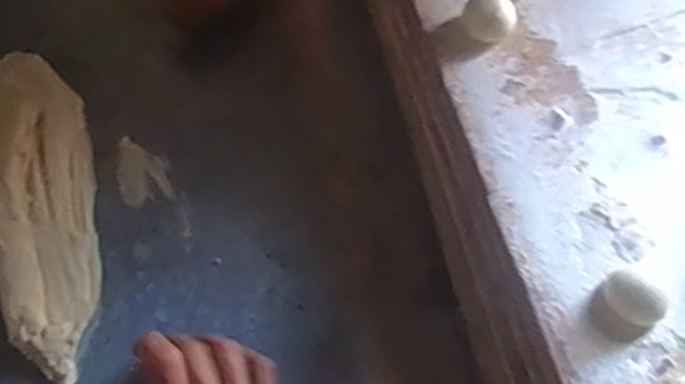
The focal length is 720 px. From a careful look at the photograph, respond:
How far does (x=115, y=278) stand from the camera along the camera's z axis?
50.4cm

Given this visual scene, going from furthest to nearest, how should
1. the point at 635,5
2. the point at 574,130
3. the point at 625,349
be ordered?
the point at 635,5
the point at 574,130
the point at 625,349

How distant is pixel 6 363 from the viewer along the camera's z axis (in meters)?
0.474

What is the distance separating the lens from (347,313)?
50.9 centimetres

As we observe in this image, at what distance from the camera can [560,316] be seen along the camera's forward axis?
0.409 metres

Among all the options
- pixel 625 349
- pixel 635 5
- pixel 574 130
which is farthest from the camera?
pixel 635 5

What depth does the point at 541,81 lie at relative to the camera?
482mm

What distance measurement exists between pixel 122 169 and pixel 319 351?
203 mm

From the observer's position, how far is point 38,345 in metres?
0.469

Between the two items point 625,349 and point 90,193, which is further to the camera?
point 90,193

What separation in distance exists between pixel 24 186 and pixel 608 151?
40.3 centimetres

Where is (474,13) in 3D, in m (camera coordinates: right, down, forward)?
(0.088, -0.120, 0.488)

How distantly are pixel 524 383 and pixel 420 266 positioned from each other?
0.121 metres

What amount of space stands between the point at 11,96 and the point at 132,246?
0.149 meters

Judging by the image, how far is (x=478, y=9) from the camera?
0.487 m

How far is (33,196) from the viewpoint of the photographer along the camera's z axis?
0.513m

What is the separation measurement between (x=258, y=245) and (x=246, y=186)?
5.0 centimetres

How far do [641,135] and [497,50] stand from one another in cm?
10.7

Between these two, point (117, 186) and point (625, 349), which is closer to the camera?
point (625, 349)

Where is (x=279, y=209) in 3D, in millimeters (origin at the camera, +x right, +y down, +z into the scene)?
(-47, 13, 538)

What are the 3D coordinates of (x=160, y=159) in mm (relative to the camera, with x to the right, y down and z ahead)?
(-141, -25, 549)

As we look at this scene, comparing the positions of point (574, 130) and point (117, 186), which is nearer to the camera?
point (574, 130)

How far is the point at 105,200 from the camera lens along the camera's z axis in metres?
0.532
